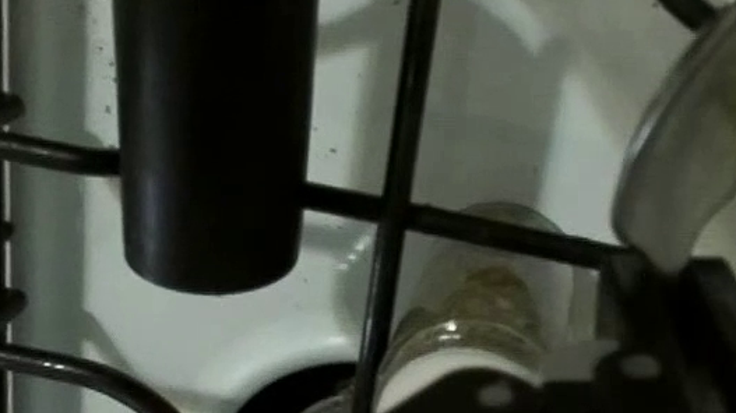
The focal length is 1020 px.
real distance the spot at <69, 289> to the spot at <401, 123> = 13.8 centimetres
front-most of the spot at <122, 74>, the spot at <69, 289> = The spot at <122, 74>
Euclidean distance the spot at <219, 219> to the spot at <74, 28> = 10.0 centimetres
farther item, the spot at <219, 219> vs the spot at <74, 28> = The spot at <74, 28>
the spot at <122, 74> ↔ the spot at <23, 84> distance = 9.0 centimetres
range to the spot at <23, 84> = 28.7 centimetres
